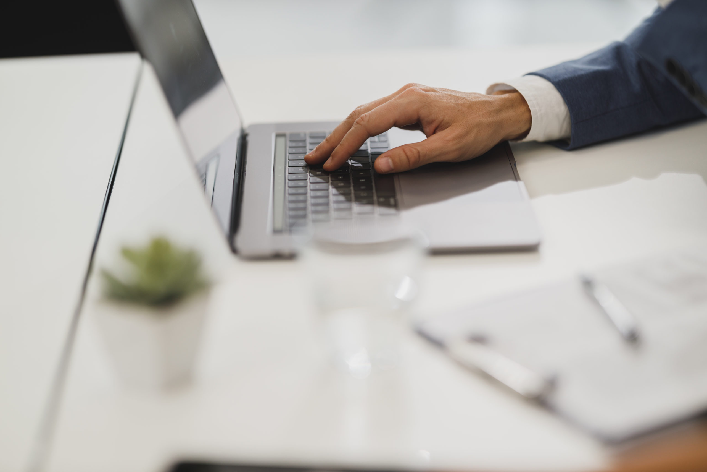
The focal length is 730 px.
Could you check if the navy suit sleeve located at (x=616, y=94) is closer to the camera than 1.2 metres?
Yep.
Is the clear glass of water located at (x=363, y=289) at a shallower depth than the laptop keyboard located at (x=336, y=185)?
Yep.
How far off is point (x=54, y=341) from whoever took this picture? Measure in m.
Around 0.502 metres.
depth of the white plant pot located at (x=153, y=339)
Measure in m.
Around 0.484 metres.
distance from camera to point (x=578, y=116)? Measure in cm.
Around 69.2 centimetres.
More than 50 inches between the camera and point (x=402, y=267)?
Nope.
